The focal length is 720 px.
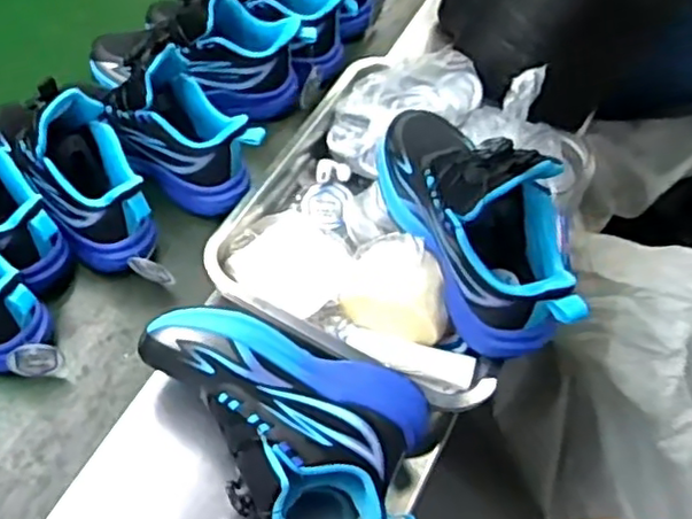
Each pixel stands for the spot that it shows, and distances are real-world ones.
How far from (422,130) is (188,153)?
0.217m

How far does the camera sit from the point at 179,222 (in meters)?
0.725

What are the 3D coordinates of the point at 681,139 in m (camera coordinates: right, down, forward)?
(0.473, -0.170, 1.203)

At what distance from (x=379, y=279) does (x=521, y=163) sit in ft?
0.555

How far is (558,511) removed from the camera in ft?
3.299

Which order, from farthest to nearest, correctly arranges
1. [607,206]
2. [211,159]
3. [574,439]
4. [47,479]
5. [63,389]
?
[607,206] > [574,439] > [211,159] > [63,389] > [47,479]

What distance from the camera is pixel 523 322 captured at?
572mm

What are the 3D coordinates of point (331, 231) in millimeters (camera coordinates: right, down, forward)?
(-17, -25, 681)

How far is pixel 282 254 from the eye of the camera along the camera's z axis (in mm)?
668

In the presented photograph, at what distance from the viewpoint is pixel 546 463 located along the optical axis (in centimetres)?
101.6

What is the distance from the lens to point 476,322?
606 mm

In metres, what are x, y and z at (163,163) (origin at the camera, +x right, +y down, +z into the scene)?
(-0.186, -0.098, 0.714)

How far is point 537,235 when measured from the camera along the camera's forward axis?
1.989 ft

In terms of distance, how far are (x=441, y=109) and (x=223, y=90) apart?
0.232m

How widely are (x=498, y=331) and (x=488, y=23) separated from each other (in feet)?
1.335

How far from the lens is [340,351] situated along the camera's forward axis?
0.588 metres

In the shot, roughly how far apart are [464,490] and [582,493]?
0.601ft

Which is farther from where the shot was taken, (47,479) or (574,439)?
(574,439)

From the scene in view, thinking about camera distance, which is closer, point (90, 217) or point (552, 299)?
point (552, 299)

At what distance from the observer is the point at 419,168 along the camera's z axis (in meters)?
0.631

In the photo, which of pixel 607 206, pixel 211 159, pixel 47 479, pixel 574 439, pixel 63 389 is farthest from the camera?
pixel 607 206

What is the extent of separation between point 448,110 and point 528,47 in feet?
0.393

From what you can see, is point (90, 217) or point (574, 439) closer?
point (90, 217)
